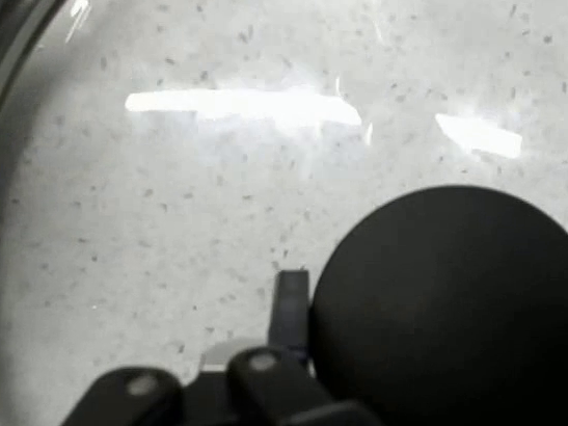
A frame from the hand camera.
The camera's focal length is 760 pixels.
Input: distance from the fat black knob at (459, 321) to the round lid at (298, 164) (centimeters)? Tell me briefly.
Output: They're about 10.9 cm apart.
Input: Estimate the distance from the camera to the round lid at (298, 164). Use centimeters. Tell me briefly.
Output: It's roughly 24.3 cm from the lens.
Input: How much distance separates the camera from the fat black knob at (459, 321) (centimeters)? Tell me briefly.
Output: Roughly 14.5 cm.
Input: depth from camera for pixel (408, 149)
Use centimeters. Tell me briefly.
Output: Roughly 24.4 cm from the viewpoint.
Input: Distance between pixel (2, 122) and pixel (357, 216) please
Use centimeters. Tell me briefly.
Output: Around 11.4 cm, point to point.
